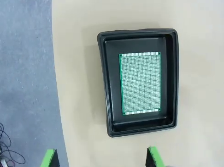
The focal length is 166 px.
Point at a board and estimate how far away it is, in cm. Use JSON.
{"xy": [140, 82], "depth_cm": 30.6}
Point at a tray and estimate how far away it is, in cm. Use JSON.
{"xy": [109, 87], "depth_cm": 29.5}
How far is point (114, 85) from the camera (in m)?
0.30
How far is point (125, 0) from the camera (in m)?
0.26
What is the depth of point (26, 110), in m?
1.26
